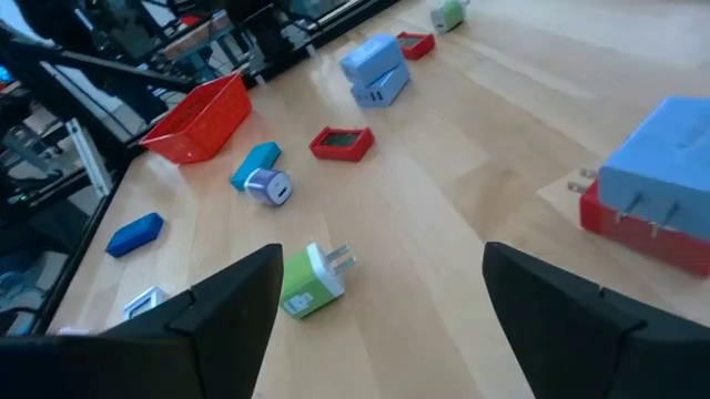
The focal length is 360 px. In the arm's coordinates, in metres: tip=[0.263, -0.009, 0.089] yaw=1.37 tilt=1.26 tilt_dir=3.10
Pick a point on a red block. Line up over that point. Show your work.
Red block: pixel (673, 247)
Going straight down, the gripper lands at: (473, 391)
Error right in the image ≈ 0.105 m
Error up in the image ≈ 0.040 m
Image right, in the arm's axes = (cos(yaw), sin(yaw)) = (cos(1.37), sin(1.37)) = (0.199, 0.980)
Image up, in the arm's axes = (-sin(yaw), cos(yaw)) = (-0.980, 0.199)
Move = error right × image right + error up × image up = 0.105 × (0.199, 0.980) + 0.040 × (-0.980, 0.199) = (-0.018, 0.111) m
Goal = tip + move = (0.263, -0.009) + (-0.018, 0.111) = (0.245, 0.102) m
Length of the move = √((-0.018)² + 0.111²) = 0.112 m
Lined up already (within 0.02 m)? 0.112 ≥ 0.02, so no
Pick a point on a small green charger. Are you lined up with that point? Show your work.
Small green charger: pixel (314, 287)
Going straight down, the gripper lands at: (473, 391)
Error right in the image ≈ -0.079 m
Error up in the image ≈ 0.067 m
Image right, in the arm's axes = (cos(yaw), sin(yaw)) = (cos(1.37), sin(1.37)) = (0.199, 0.980)
Image up, in the arm's axes = (-sin(yaw), cos(yaw)) = (-0.980, 0.199)
Move = error right × image right + error up × image up = -0.079 × (0.199, 0.980) + 0.067 × (-0.980, 0.199) = (-0.081, -0.064) m
Goal = tip + move = (0.263, -0.009) + (-0.081, -0.064) = (0.182, -0.073) m
Length of the move = √((-0.081)² + (-0.064)²) = 0.103 m
Lined up (within 0.02 m)? 0.103 ≥ 0.02, so no
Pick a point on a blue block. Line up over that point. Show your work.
Blue block: pixel (139, 232)
Going straight down, the gripper lands at: (473, 391)
Error right in the image ≈ -0.325 m
Error up in the image ≈ 0.219 m
Image right, in the arm's axes = (cos(yaw), sin(yaw)) = (cos(1.37), sin(1.37)) = (0.199, 0.980)
Image up, in the arm's axes = (-sin(yaw), cos(yaw)) = (-0.980, 0.199)
Move = error right × image right + error up × image up = -0.325 × (0.199, 0.980) + 0.219 × (-0.980, 0.199) = (-0.279, -0.275) m
Goal = tip + move = (0.263, -0.009) + (-0.279, -0.275) = (-0.016, -0.284) m
Length of the move = √((-0.279)² + (-0.275)²) = 0.392 m
Lined up already (within 0.02 m)? 0.392 ≥ 0.02, so no
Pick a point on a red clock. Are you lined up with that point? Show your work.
Red clock: pixel (341, 144)
Going straight down, the gripper lands at: (473, 391)
Error right in the image ≈ -0.069 m
Error up in the image ≈ 0.241 m
Image right, in the arm's axes = (cos(yaw), sin(yaw)) = (cos(1.37), sin(1.37)) = (0.199, 0.980)
Image up, in the arm's axes = (-sin(yaw), cos(yaw)) = (-0.980, 0.199)
Move = error right × image right + error up × image up = -0.069 × (0.199, 0.980) + 0.241 × (-0.980, 0.199) = (-0.250, -0.020) m
Goal = tip + move = (0.263, -0.009) + (-0.250, -0.020) = (0.013, -0.029) m
Length of the move = √((-0.250)² + (-0.020)²) = 0.251 m
Lined up (within 0.02 m)? 0.251 ≥ 0.02, so no
